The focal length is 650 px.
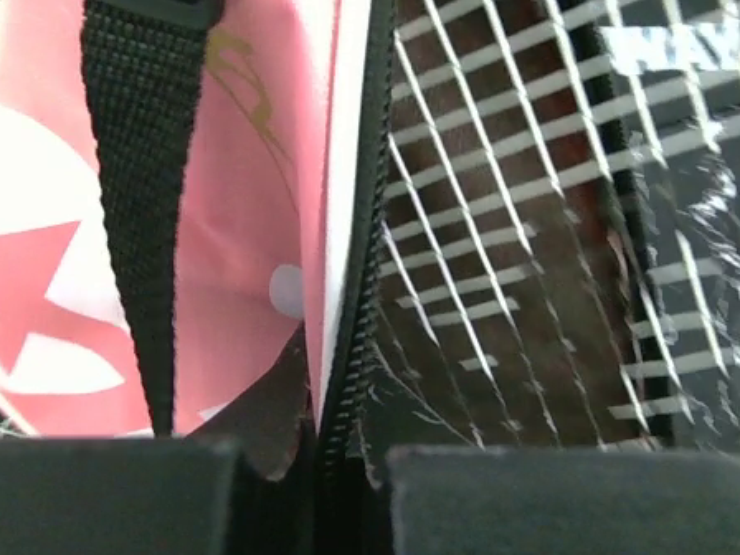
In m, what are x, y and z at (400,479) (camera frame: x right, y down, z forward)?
(0.002, 0.011, 0.035)

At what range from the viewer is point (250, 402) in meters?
0.10

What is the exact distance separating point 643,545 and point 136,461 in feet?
0.09

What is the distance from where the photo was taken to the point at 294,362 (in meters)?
0.11

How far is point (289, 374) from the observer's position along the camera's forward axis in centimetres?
10.8

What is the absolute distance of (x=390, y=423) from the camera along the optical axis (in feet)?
0.29

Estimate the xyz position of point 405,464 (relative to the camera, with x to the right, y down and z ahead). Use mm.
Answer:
(2, 10, 35)

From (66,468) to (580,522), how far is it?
2.6 centimetres

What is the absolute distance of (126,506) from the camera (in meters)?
0.03

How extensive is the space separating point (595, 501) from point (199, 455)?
0.068 feet

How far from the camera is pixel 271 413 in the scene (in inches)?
3.56

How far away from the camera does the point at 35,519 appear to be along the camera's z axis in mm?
31

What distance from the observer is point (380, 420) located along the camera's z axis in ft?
0.29

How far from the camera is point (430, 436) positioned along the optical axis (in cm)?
8.3

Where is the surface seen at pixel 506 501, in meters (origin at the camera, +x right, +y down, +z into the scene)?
(0.007, 0.011, 0.033)
